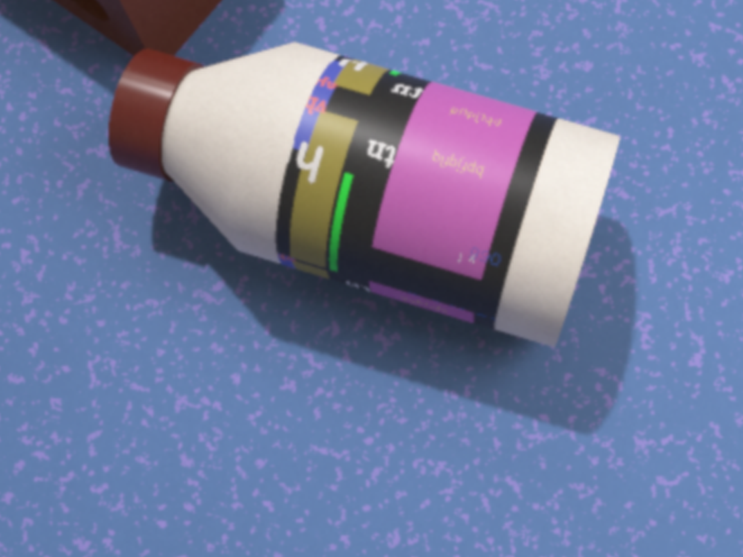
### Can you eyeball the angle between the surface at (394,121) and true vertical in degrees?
79°.

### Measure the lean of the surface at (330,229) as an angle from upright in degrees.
39°.

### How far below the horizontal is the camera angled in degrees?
73°.

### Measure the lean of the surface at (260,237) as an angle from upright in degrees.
18°.

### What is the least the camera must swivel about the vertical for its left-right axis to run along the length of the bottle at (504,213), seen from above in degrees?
19°.

